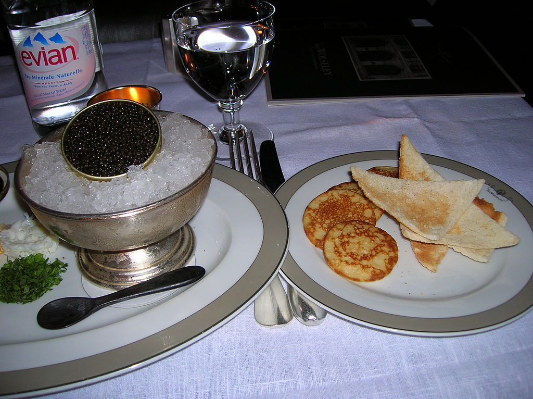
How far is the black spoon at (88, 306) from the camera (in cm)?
35.0
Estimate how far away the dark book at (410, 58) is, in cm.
64.3
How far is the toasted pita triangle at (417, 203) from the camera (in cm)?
40.0
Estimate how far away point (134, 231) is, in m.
0.346
